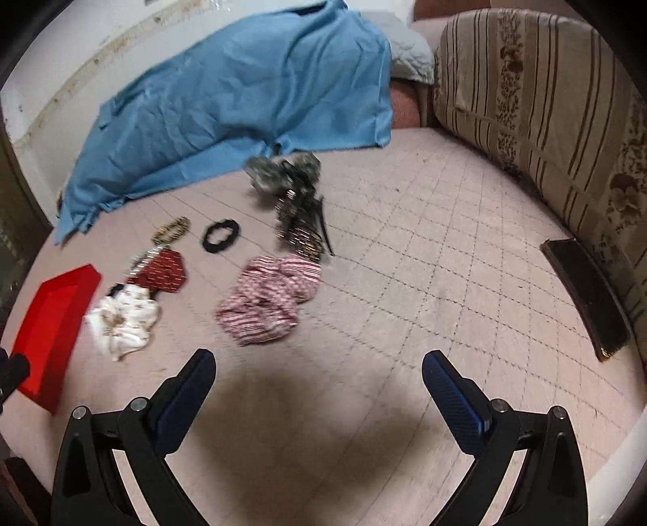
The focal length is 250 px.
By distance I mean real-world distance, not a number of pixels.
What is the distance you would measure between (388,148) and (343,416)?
1.417ft

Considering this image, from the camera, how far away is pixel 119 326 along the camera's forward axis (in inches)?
7.35

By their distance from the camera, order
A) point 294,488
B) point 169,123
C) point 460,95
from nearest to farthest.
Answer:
point 294,488, point 460,95, point 169,123

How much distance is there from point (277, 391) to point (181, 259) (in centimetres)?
19.7

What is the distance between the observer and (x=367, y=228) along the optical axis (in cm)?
26.4

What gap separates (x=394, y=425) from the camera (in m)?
0.135

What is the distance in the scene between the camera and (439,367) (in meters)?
0.089

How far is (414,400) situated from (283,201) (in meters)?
0.221

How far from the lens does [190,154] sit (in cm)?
44.7

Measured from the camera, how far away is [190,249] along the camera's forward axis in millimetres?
290

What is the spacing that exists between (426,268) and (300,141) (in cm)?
38.5

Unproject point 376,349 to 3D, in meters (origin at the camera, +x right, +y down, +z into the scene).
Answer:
(0.042, 0.052, 0.174)

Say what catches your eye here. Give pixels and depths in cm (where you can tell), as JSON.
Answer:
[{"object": "dark clip", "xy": [301, 226], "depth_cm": 23.4}, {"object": "pink striped scrunchie", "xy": [266, 299], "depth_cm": 18.2}, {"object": "striped cushion", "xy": [538, 101]}, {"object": "dark flat case", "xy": [586, 295]}]

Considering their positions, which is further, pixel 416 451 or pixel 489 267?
pixel 489 267

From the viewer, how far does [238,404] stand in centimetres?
15.9

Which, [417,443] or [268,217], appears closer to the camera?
[417,443]

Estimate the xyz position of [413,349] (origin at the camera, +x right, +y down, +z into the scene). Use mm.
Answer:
(69, 51, 168)

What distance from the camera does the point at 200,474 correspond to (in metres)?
0.121
